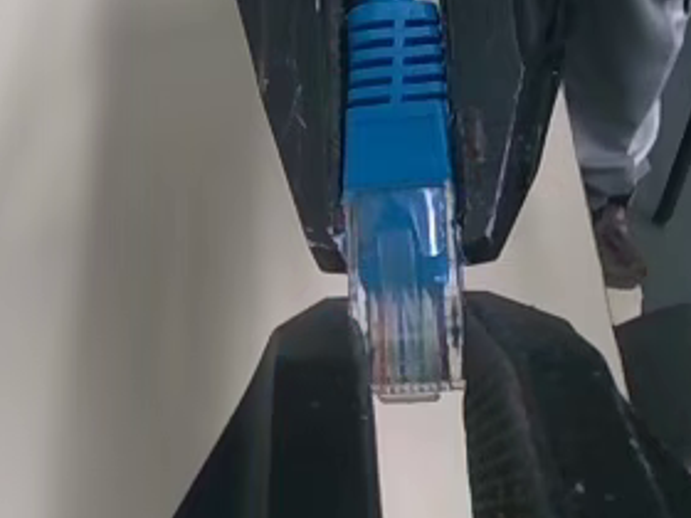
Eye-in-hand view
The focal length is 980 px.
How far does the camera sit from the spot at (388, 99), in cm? It's 10 centimetres away.
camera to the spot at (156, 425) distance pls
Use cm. The depth is 20 centimetres.
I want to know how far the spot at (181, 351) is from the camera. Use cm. 22 centimetres, roughly.
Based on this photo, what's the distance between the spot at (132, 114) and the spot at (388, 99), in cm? Close to 17 centimetres.
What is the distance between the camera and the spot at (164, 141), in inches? 10 inches or so.
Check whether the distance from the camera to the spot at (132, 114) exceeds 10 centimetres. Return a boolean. true
